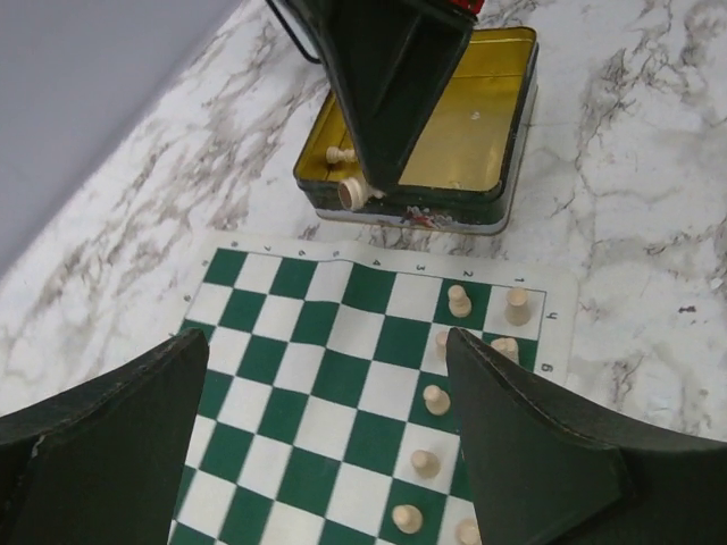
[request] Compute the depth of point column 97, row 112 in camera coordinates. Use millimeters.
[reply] 588
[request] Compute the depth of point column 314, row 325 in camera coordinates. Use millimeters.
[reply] 386
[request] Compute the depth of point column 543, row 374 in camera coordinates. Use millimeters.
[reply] 322
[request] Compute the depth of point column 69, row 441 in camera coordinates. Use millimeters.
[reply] 73
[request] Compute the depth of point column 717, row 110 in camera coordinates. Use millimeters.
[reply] 378
